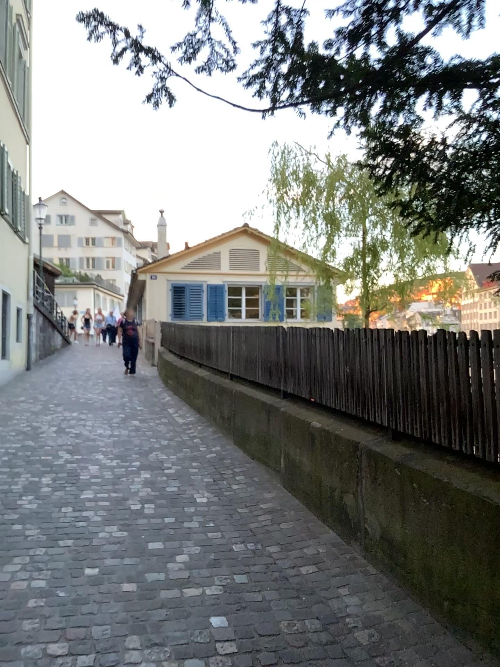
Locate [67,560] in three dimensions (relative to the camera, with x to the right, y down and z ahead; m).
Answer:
(-1.03, 1.33, 3.16)

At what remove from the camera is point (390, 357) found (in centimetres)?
327

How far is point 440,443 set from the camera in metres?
2.81

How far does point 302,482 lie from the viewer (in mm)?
4289

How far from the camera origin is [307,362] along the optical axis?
4484 millimetres

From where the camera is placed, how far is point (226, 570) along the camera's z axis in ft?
10.3

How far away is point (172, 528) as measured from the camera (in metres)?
3.67

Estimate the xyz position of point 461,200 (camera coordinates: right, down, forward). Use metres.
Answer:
(0.90, -0.53, 2.36)

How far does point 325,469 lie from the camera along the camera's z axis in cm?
388

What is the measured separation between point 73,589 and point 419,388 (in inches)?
81.8

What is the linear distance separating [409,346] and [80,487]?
9.29 feet

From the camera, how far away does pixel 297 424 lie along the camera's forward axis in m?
4.48

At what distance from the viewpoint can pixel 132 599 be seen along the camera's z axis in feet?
9.10

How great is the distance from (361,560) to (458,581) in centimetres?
86

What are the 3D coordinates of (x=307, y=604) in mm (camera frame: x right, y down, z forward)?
(293, 1395, 2795)

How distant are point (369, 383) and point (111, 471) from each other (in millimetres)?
2536

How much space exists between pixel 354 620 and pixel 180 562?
1.05 meters

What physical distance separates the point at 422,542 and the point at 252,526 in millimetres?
1343
